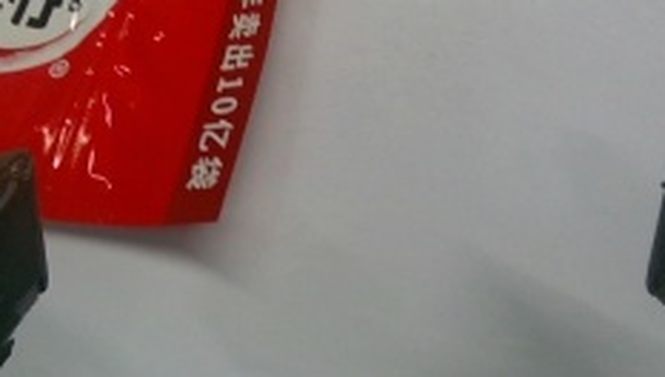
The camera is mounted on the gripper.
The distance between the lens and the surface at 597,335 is 13.0cm.
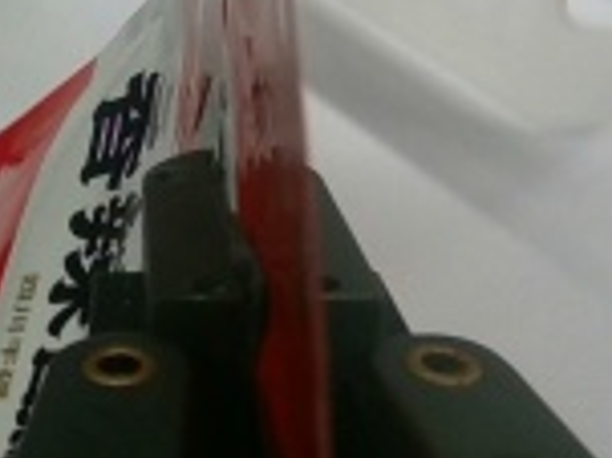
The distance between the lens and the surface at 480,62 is 28.2cm.
